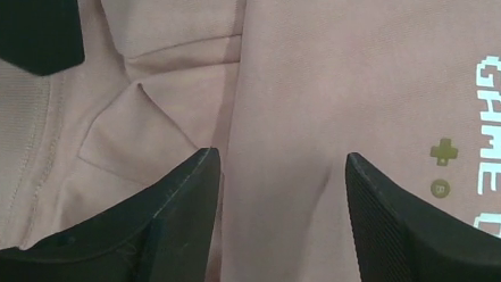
> Determine if the end effector, advanced 30 millimeters along its pointing direction, would still be short of the pink cloth @ column 429, row 14.
yes
> how much to nudge the hand left or right for the pink cloth @ column 429, row 14
No need to be exact.
57 millimeters right
